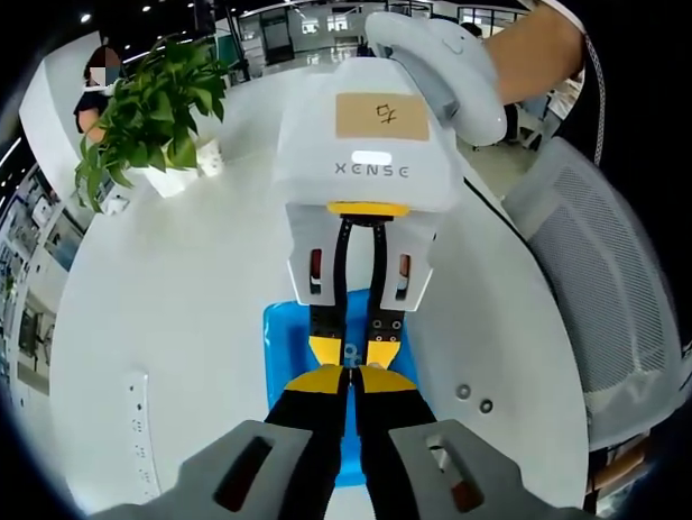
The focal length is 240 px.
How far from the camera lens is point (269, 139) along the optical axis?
1.624 ft

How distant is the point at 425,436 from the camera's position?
49mm

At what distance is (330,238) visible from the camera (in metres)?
0.13

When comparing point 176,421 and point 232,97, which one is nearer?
point 176,421

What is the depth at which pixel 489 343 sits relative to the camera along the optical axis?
0.701 feet

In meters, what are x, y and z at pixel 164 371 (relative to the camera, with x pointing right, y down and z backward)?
(-0.238, 0.145, -0.216)

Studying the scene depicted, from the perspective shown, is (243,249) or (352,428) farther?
(243,249)

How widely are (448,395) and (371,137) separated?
0.23m

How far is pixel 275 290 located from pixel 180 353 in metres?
0.16

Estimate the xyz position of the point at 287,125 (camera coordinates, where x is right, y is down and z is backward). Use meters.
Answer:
(-0.018, -0.042, -0.064)

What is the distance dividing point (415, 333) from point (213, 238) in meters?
0.32

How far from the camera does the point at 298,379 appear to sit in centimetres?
9.3

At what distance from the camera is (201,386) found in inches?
8.20

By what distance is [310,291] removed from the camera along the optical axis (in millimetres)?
139

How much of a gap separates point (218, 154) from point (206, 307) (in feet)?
1.09

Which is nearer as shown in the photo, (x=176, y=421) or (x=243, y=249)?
(x=176, y=421)

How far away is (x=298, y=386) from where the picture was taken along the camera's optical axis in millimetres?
84

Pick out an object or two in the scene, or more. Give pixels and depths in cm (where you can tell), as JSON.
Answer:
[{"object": "grey chair", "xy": [608, 281]}, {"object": "blue container", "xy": [282, 347], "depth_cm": 21.1}]
